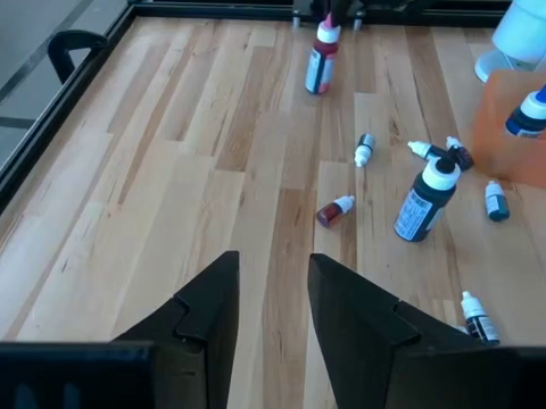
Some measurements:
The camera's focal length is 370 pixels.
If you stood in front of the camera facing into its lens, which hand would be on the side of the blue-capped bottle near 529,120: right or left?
left
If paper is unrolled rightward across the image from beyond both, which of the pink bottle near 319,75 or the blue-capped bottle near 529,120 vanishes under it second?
the blue-capped bottle
